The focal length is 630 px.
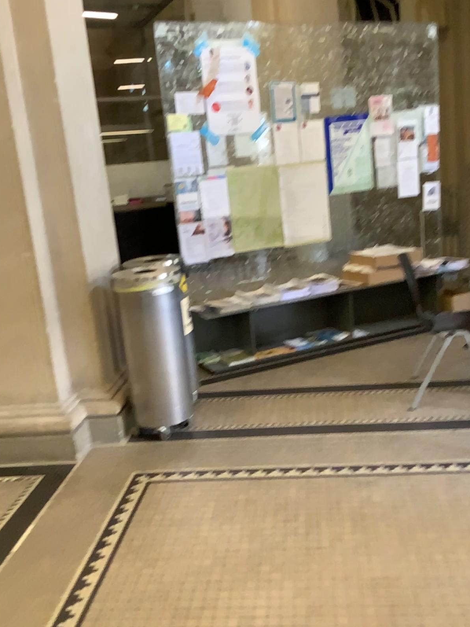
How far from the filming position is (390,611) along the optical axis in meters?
1.98

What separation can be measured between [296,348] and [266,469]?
5.80 ft

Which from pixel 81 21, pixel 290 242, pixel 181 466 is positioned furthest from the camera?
pixel 290 242

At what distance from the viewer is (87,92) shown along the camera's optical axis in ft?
11.4

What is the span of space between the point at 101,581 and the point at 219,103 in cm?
329

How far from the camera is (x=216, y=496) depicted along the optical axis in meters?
2.76

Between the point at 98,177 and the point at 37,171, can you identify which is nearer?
the point at 37,171

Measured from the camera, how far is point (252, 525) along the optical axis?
8.23 feet

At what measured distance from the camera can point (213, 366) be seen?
4428 mm

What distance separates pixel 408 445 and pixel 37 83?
257 cm

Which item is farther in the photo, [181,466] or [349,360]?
[349,360]

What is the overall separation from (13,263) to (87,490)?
1.18 m

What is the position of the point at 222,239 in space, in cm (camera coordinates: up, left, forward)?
(55, 9, 465)

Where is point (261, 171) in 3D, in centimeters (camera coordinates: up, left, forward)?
(106, -19, 466)

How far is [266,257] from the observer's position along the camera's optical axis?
16.2 feet

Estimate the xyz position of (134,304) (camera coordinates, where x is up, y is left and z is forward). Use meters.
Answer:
(0.05, 0.52, 3.22)

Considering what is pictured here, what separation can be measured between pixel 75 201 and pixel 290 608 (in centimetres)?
225

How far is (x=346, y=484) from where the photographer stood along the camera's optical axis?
2.75 meters

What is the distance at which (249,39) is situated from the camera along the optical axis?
14.6 feet

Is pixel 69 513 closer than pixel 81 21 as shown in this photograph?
Yes

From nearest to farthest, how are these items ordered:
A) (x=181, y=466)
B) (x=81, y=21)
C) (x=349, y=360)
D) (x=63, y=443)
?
(x=181, y=466) → (x=63, y=443) → (x=81, y=21) → (x=349, y=360)

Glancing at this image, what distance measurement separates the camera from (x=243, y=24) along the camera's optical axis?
4.51m

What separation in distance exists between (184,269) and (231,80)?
1397 mm
